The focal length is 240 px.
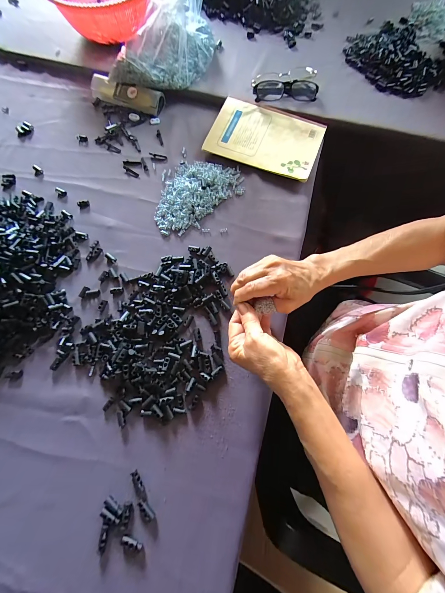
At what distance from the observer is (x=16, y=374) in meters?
0.375

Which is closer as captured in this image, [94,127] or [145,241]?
[145,241]

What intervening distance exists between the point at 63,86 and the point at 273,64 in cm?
47.6

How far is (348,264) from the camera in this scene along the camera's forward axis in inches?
12.49

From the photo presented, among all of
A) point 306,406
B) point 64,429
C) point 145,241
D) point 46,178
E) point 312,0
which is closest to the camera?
point 306,406

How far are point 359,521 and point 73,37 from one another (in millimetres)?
984

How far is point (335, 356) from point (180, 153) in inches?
17.77

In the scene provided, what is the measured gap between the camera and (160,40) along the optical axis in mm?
477

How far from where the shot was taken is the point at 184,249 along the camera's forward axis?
404mm

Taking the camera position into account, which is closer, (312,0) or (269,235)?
(269,235)

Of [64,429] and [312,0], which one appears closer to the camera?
[64,429]

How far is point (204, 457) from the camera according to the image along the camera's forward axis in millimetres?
342

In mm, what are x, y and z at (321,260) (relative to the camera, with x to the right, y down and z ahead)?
(138, -53, 324)

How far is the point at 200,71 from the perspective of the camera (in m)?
0.478

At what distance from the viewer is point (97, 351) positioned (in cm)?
37.3

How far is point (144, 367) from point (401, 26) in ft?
3.066

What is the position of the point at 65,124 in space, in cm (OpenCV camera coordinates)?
(-32.8, -36.8, 49.9)

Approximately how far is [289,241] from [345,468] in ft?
0.972

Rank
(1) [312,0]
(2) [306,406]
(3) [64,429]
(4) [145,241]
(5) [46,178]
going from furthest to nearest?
(1) [312,0], (5) [46,178], (4) [145,241], (3) [64,429], (2) [306,406]

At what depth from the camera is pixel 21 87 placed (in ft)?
1.751

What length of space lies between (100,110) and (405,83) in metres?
0.648

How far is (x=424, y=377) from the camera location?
21.8 cm

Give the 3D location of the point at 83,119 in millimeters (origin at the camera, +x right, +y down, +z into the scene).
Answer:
(-292, -381, 499)
